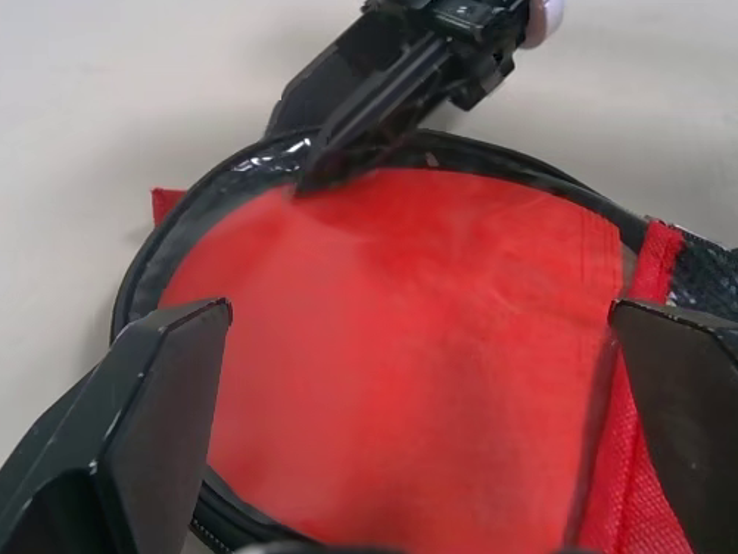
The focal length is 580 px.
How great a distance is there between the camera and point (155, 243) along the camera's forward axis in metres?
0.199

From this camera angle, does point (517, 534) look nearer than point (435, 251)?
Yes

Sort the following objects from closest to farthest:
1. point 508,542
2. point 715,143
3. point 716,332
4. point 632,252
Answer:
point 716,332, point 508,542, point 632,252, point 715,143

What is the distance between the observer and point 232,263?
0.658 ft

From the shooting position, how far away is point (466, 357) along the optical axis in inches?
7.09

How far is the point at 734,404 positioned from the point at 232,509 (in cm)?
11.4

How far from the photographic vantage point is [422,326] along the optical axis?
187 mm

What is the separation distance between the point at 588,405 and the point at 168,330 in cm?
13.0

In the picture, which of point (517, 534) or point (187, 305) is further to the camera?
point (517, 534)

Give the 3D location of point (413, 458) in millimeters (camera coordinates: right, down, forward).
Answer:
(12, 50, 160)

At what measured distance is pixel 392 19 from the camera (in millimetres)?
217

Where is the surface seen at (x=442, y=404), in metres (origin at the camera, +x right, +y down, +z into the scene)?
(0.021, 0.037, 0.170)

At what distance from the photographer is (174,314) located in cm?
8.8

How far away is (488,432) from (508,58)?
14.0 centimetres

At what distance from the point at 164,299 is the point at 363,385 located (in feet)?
0.230

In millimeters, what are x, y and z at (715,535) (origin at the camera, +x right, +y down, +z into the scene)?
(43, 32, 71)

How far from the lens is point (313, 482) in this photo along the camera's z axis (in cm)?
15.5

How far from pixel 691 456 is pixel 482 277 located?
0.409 feet

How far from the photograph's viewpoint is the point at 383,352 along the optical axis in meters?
0.181

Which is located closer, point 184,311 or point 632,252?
point 184,311

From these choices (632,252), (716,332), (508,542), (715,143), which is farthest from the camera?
(715,143)

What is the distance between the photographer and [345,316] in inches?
7.46

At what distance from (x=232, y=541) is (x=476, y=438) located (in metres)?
0.069
